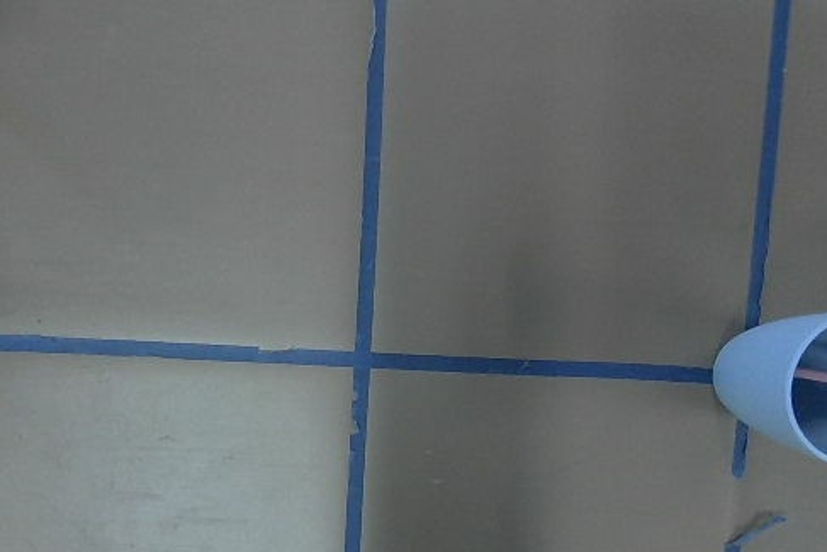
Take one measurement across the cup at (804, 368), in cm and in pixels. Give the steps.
True size ≈ 7.2 cm
Opposite edges: (804, 316), (804, 452)
Apparent size = 452 - 316 = 136 px
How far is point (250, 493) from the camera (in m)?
0.490
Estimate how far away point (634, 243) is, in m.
0.480
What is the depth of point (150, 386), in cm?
48.3
